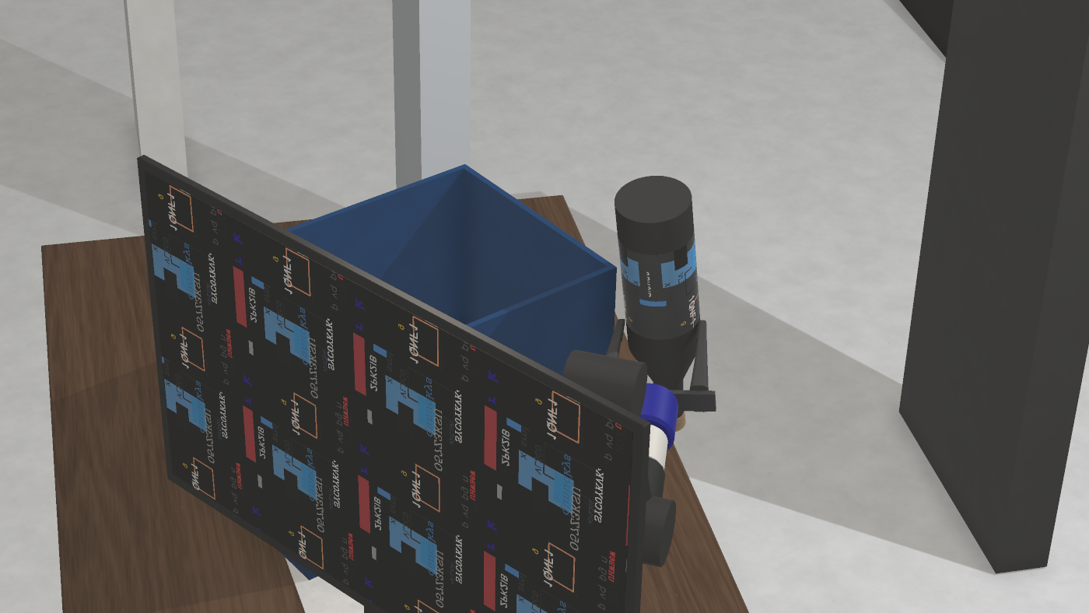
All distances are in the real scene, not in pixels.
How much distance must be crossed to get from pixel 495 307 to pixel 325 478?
1.934 feet

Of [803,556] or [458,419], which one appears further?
[803,556]

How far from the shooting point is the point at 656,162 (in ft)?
15.081

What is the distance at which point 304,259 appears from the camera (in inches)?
69.42

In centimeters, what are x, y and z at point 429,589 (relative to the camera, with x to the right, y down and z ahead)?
(-9.6, 23.6, 183.6)

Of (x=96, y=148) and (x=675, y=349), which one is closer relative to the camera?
(x=675, y=349)

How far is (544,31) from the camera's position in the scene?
16.730 feet

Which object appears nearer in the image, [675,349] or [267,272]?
[267,272]

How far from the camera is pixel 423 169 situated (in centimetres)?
384.1

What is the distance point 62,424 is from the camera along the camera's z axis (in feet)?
7.731

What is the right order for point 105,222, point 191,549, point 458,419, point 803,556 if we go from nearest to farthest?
point 458,419, point 191,549, point 803,556, point 105,222

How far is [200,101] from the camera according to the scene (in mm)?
4784

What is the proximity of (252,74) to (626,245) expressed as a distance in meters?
2.870

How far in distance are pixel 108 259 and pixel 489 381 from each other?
108.7 centimetres

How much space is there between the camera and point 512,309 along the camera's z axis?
2.158 metres

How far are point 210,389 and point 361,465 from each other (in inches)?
7.56

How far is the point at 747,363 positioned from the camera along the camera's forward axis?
3.991 m

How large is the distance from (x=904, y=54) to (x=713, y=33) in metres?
0.441

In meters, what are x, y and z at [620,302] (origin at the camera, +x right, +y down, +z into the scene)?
(0.143, -0.007, 4.150)

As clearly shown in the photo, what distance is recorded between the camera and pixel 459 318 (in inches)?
98.05

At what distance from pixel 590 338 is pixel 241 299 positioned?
1.654 ft

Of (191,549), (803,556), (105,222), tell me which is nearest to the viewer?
(191,549)

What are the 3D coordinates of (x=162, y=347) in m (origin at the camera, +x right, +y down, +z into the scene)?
(-0.343, 0.037, 1.970)
